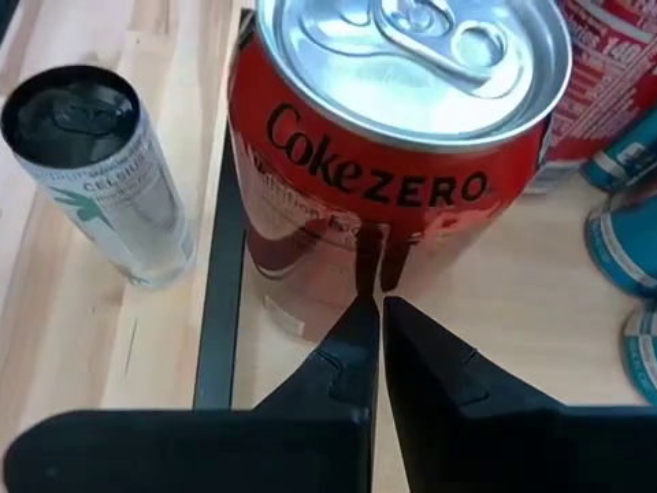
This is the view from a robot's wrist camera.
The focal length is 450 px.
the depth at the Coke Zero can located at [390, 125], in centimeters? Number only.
7
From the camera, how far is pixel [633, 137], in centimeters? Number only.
19
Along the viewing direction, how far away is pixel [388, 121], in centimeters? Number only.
7
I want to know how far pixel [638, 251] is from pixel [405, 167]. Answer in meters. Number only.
0.15
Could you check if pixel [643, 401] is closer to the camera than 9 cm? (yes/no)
No
